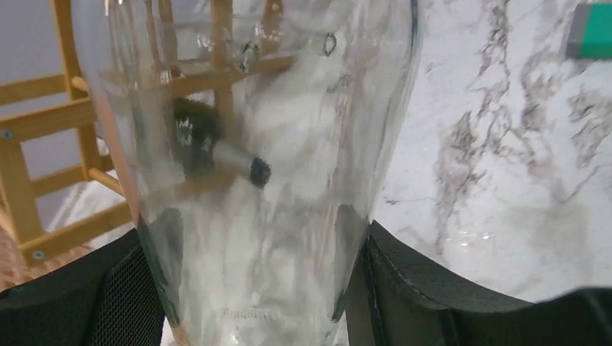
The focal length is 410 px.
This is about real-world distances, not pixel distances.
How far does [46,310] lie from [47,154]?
631 millimetres

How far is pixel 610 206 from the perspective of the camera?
1.016 ft

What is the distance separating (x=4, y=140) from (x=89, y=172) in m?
0.171

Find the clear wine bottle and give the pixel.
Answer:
(272,245)

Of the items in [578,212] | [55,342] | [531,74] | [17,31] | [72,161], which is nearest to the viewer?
[55,342]

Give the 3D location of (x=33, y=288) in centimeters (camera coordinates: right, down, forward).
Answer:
(-5.0, 2.1, 7.1)

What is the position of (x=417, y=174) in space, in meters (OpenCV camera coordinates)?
(0.101, 0.002, 0.382)

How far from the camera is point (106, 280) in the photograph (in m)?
0.080

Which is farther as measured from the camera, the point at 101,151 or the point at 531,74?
the point at 101,151

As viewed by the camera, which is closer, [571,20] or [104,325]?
[104,325]

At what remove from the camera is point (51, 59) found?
21.96 inches

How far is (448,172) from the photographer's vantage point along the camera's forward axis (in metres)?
0.370

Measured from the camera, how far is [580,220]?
314 mm

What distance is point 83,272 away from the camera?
0.278 feet

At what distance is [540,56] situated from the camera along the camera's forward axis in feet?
1.242

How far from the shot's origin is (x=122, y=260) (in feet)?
0.302

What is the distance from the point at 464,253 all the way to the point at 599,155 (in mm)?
126

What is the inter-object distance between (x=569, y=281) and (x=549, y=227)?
0.132 ft
